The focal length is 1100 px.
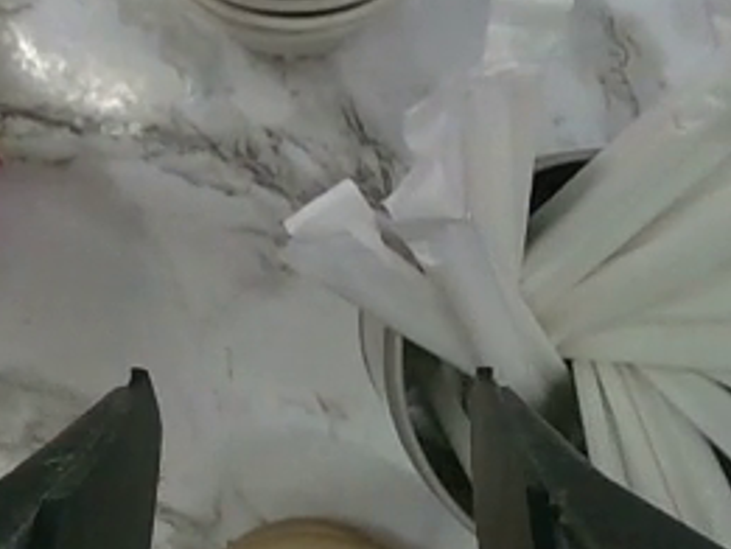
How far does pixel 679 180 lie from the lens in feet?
0.789

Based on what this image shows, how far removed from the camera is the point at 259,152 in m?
0.408

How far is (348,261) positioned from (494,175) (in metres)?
0.034

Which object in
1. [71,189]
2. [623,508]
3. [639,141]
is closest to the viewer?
[623,508]

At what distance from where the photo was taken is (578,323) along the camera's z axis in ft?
0.939

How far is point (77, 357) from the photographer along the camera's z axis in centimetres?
40.6

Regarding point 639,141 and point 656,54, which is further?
point 656,54

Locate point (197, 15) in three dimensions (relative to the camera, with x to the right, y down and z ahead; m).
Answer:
(-0.062, -0.096, 0.405)

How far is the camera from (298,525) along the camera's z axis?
360 millimetres

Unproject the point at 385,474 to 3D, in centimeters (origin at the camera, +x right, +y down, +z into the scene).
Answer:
(0.7, 7.5, 41.4)

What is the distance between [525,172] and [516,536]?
129 millimetres

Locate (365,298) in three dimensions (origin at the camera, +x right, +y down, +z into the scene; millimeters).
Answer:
(0, 5, 221)

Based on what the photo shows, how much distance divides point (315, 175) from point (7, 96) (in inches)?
4.60

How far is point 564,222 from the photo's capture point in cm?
26.9

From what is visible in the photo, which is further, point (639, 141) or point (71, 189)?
point (71, 189)

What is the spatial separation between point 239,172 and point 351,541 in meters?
0.141

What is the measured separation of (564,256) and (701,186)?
0.044 meters

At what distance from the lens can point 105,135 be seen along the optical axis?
404 millimetres

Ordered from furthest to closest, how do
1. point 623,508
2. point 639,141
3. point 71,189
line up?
point 71,189 → point 639,141 → point 623,508

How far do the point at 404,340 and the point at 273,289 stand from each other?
168mm

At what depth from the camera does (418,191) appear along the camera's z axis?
210 mm

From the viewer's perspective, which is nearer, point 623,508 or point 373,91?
point 623,508

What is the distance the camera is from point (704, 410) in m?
0.284
